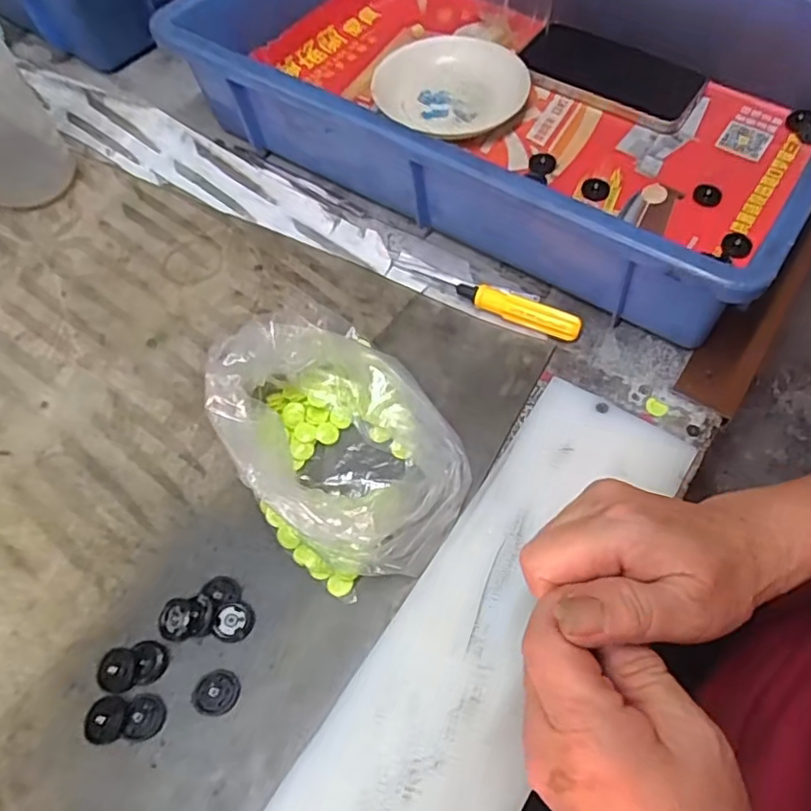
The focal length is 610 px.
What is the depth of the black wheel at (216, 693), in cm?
28.5
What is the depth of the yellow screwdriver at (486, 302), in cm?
39.3
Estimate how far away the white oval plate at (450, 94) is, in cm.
47.3
